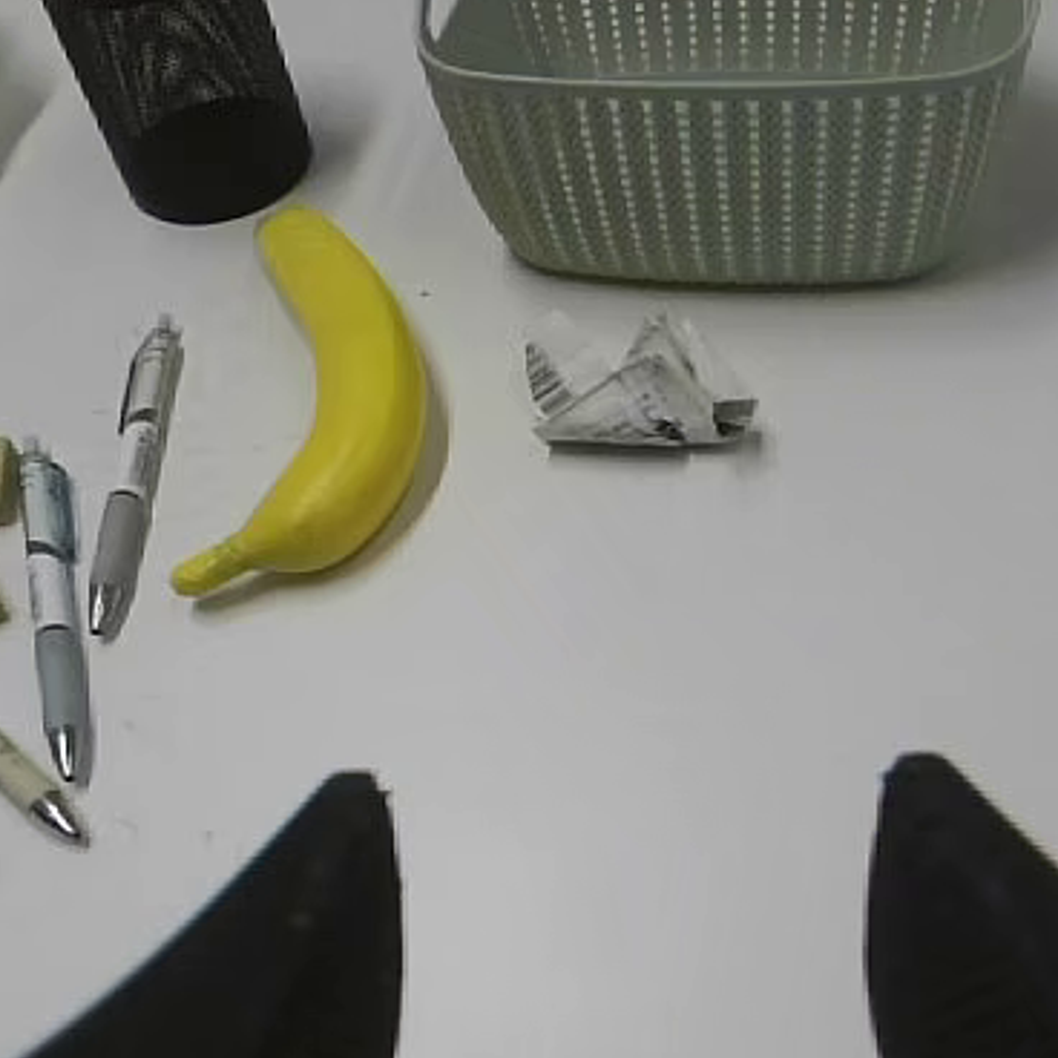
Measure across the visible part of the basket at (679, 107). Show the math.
Physical span ≈ 18.6 cm
Edge pixels: (438, 109), (1007, 109)
Span in the image = 1007 - 438 = 569 px
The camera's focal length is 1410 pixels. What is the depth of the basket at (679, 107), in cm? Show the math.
Depth = focal length · physical span / span in the image = 1410 · 18.6 / 569 = 46.1 cm
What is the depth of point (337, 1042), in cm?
10.0
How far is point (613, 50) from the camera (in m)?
0.582
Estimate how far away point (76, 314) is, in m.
0.540
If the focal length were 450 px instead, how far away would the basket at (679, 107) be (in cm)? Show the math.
Depth = focal length · physical span / span in the image = 450 · 18.6 / 569 = 14.7 cm
